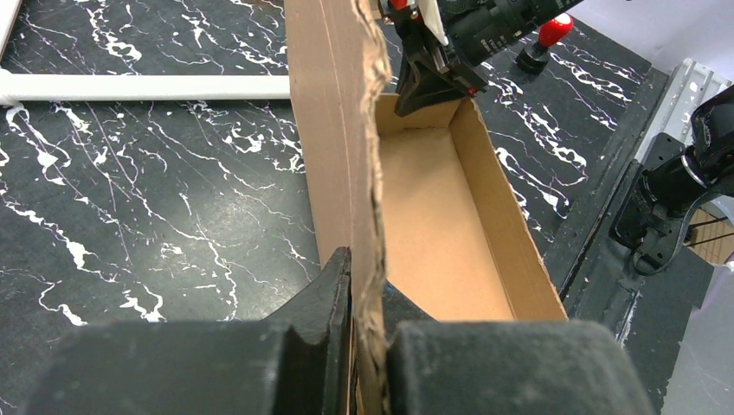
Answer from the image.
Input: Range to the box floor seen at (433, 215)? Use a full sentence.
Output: The box floor seen at (433, 215) lies at roughly 39.2 centimetres from the camera.
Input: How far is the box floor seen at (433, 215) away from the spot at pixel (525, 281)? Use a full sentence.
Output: The estimated distance from the spot at pixel (525, 281) to the box floor seen at (433, 215) is 10.9 centimetres.
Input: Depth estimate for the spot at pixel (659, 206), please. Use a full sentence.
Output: Measured from the camera, the spot at pixel (659, 206) is 43.6 centimetres away.
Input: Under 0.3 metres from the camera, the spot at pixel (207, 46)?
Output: No.
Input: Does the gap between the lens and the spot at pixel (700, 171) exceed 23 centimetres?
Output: Yes.
